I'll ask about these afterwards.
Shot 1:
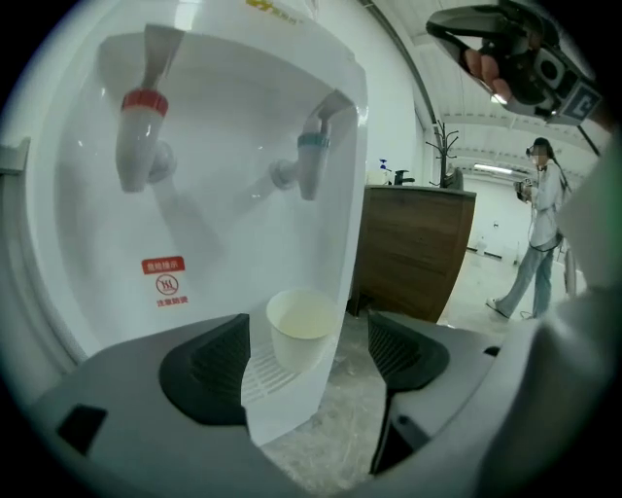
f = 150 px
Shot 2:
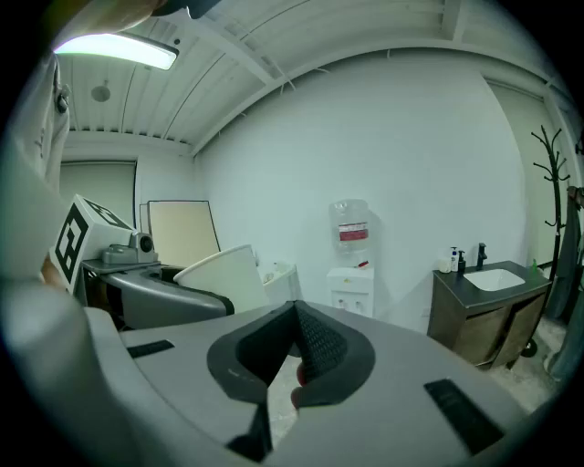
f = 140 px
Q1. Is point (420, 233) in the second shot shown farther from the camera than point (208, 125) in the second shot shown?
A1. No

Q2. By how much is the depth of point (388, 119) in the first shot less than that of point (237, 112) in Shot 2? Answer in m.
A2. 0.598

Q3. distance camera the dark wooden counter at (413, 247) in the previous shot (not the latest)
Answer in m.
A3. 0.541

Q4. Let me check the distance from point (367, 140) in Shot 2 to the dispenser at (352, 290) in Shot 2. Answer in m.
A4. 1.096

